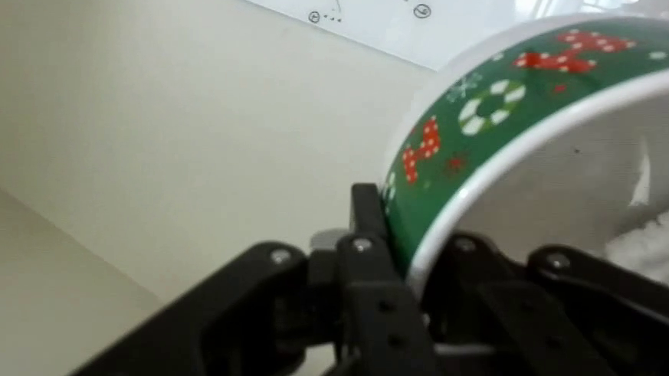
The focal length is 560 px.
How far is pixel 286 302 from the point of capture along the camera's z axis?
0.12 metres

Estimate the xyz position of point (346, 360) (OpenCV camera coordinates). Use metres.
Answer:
(0.002, 0.029, 0.098)

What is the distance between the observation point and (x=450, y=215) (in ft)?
0.41

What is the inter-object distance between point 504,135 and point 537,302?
3.5 cm

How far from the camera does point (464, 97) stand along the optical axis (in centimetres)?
14.0

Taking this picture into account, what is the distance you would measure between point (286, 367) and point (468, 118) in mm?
70

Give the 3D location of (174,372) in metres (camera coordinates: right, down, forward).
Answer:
(-0.025, 0.029, 0.088)

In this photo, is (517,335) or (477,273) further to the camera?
(477,273)

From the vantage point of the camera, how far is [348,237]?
133 millimetres

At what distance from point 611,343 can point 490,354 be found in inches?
1.26

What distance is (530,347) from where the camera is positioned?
9.2 centimetres

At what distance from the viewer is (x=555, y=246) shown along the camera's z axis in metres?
0.13

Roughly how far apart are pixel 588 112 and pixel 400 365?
0.06 m

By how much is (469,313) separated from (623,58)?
0.208ft

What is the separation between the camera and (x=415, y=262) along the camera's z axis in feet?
0.43

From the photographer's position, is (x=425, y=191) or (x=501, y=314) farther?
(x=425, y=191)

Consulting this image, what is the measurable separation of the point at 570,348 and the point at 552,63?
67 mm

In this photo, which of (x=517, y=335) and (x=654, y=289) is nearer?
(x=517, y=335)

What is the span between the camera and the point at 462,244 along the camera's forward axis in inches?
5.18

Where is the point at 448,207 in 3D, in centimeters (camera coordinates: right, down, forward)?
(2.4, 0.4, 12.3)

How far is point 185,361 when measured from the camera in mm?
90
